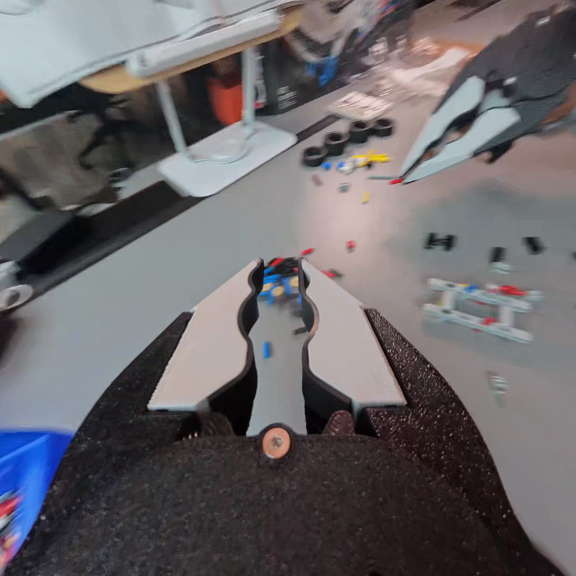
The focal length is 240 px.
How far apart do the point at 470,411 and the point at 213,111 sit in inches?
92.76

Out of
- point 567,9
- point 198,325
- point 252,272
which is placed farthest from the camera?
point 567,9

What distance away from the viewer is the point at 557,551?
0.505 ft

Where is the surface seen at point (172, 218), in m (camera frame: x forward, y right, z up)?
(0.374, -0.178, 0.107)

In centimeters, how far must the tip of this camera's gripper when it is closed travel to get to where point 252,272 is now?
3.6

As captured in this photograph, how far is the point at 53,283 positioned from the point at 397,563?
1.438 feet

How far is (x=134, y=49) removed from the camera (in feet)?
0.890

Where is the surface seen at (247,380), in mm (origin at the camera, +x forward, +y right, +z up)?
(70, -12, -27)

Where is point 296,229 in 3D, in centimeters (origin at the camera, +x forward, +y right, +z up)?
(33.5, 1.2, 8.1)

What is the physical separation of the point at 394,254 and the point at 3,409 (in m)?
0.441

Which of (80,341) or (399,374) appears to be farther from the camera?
(80,341)

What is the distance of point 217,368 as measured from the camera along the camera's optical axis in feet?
0.237

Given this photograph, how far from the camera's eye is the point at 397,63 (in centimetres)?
51.8

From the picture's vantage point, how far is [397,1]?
1.660ft

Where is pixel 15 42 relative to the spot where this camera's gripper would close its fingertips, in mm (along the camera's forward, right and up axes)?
(86, -269, 228)

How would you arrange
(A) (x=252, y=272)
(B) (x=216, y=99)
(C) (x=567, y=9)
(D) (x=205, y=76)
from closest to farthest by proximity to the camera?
1. (A) (x=252, y=272)
2. (C) (x=567, y=9)
3. (D) (x=205, y=76)
4. (B) (x=216, y=99)

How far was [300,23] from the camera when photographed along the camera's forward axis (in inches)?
17.11

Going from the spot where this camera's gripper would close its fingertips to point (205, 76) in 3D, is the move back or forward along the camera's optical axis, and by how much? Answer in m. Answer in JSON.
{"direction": "forward", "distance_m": 1.534}

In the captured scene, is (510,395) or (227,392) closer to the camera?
(227,392)

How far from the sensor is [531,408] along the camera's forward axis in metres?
0.197

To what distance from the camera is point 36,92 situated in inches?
10.17

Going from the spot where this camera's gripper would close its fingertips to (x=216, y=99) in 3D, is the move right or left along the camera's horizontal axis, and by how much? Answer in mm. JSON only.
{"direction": "left", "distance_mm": 540}

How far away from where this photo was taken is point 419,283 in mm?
269

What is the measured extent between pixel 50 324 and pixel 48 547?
0.344 metres

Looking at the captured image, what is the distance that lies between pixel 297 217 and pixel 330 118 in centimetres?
29.6

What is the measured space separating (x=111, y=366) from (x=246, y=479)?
272 millimetres

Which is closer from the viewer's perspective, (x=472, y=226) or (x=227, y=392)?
(x=227, y=392)
